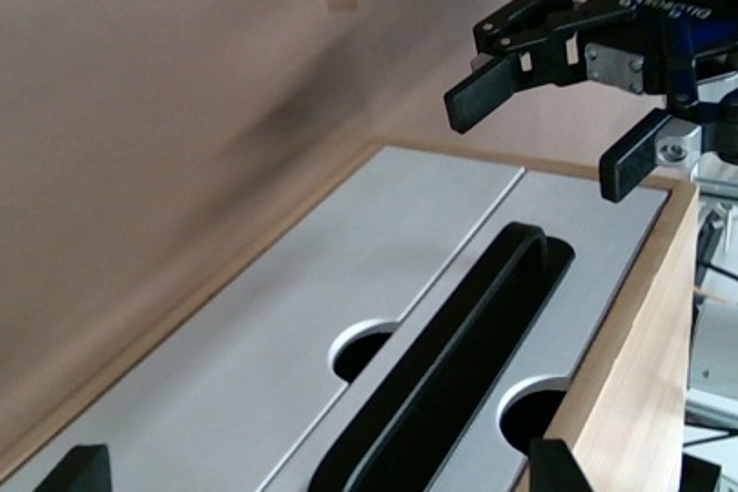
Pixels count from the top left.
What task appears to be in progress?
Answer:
A robot working at a wood-framed box
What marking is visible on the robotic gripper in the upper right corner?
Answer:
There is light-coloured lettering on its dark body.
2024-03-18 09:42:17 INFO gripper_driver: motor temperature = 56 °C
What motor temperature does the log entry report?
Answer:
56 °C
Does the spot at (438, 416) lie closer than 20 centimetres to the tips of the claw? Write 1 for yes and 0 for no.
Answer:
1
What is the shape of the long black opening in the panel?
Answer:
Elongated with rounded ends
